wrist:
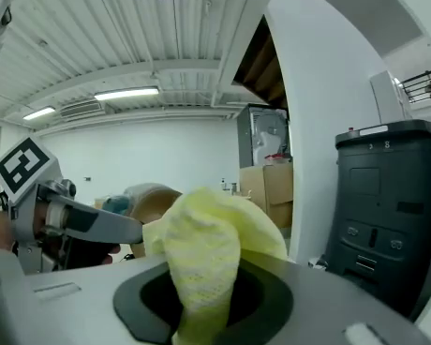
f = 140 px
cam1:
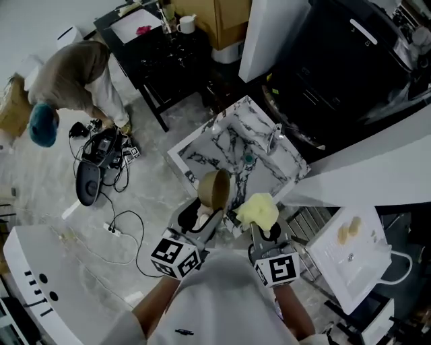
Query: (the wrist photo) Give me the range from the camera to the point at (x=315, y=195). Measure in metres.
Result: 0.81
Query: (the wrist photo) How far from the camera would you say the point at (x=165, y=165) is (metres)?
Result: 3.41
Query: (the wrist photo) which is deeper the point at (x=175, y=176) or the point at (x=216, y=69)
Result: point at (x=175, y=176)
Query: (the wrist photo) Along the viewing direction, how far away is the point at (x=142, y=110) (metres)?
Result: 3.15
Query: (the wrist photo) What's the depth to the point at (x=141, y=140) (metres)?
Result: 3.34
